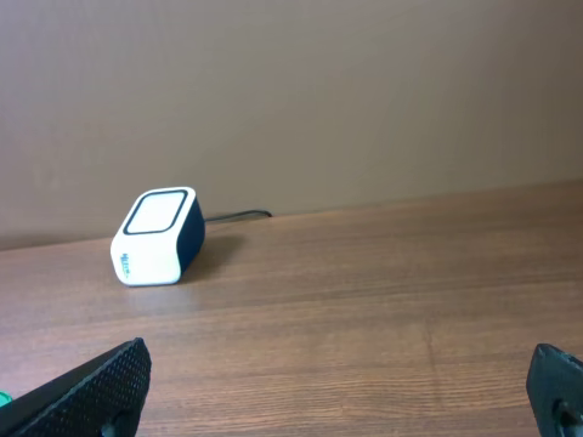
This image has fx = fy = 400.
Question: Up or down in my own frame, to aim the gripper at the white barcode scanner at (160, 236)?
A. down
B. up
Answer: A

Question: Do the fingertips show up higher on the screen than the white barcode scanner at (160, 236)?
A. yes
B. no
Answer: B

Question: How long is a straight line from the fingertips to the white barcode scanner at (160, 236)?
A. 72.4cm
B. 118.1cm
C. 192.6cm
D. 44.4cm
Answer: D

